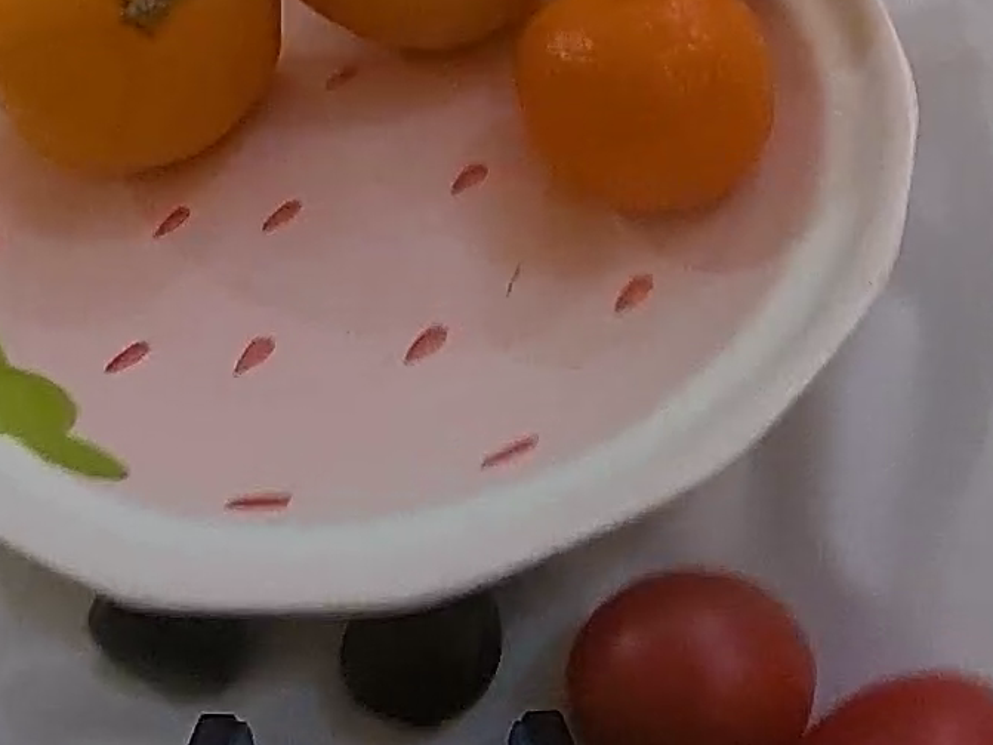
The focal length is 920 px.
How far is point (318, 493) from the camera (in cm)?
13.8
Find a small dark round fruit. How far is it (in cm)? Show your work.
Position in the image: (429, 664)
Edges: (346, 684), (501, 649)
Apparent size = sqrt((501 - 346)^2 + (684 - 649)^2) = 159 px
Actual size ≈ 2.2 cm
Depth = focal length * actual size / apparent size = 920 * 2.2 / 159 = 12.7 cm
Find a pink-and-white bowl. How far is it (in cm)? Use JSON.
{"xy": [339, 363], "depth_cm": 15.6}
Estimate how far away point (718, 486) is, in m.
0.126
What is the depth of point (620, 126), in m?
0.126
